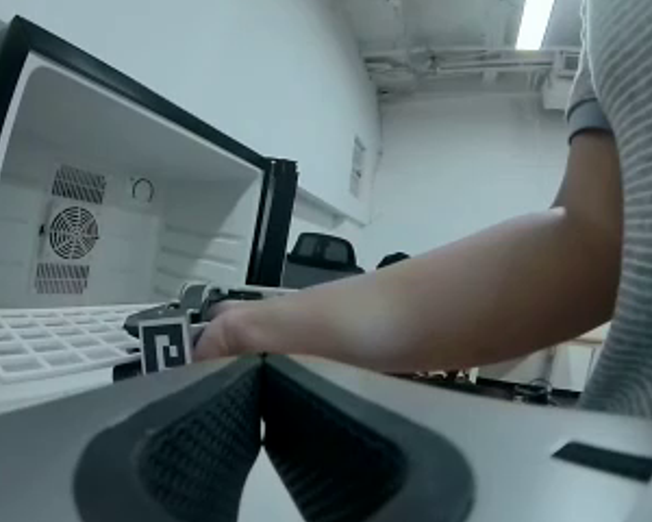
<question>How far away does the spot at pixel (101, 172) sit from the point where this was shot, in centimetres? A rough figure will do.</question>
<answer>Roughly 43 cm from the viewpoint.</answer>
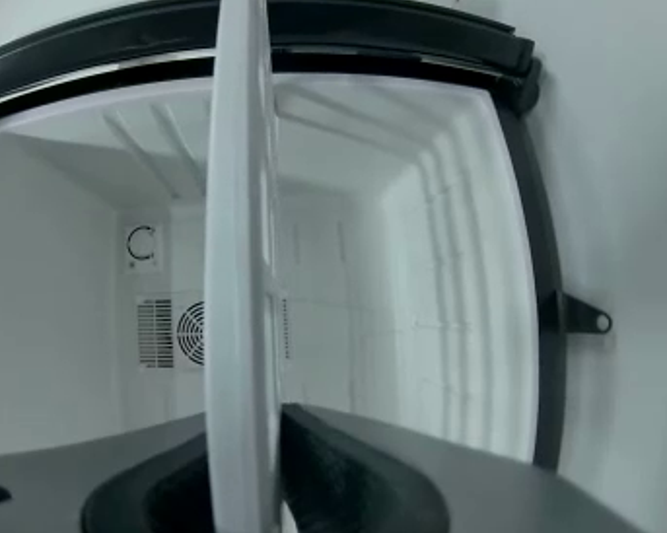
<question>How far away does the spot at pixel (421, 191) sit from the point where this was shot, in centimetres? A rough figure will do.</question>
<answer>Roughly 32 cm from the viewpoint.</answer>
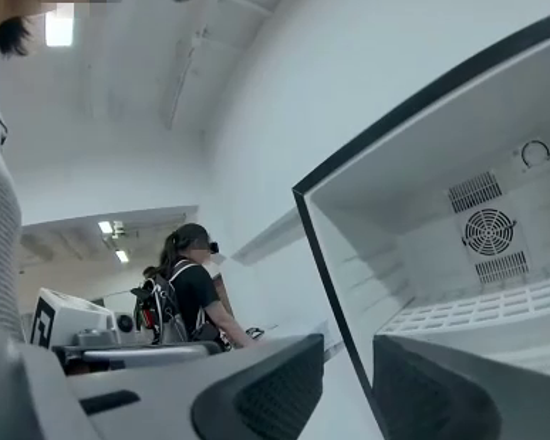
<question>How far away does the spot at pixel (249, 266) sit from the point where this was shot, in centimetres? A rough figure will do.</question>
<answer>Roughly 224 cm from the viewpoint.</answer>
